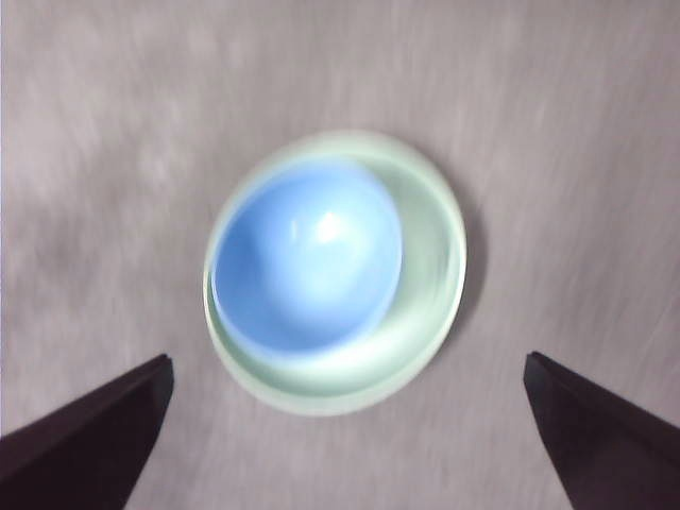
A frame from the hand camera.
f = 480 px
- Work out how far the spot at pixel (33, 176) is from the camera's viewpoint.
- 52.2 centimetres
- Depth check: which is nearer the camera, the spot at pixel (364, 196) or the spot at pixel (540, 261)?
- the spot at pixel (540, 261)
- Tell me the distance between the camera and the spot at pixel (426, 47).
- 39.2 centimetres
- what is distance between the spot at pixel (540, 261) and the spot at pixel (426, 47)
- 20.1 centimetres
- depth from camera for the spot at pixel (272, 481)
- 33.5 centimetres
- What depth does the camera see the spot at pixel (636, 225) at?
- 30.0 centimetres
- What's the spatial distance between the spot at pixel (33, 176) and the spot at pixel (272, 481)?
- 42.1 centimetres
